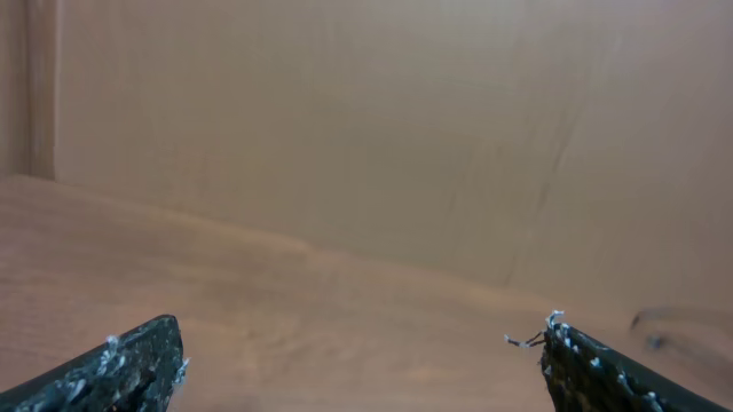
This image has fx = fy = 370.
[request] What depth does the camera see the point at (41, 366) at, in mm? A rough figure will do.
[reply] About 317 mm.
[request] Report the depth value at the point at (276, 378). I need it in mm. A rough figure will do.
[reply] Approximately 367 mm.
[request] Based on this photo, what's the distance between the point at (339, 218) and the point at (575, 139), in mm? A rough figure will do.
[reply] approx 412 mm
